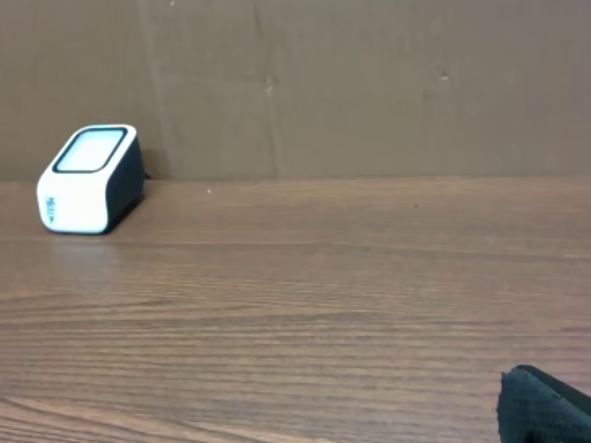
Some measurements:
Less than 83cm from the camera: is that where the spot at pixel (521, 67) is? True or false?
true
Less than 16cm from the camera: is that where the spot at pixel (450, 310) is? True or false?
false
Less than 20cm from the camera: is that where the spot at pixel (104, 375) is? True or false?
false
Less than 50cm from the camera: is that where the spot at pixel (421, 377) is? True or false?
true
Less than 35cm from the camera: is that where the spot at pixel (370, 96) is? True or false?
false
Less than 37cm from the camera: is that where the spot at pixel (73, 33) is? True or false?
false
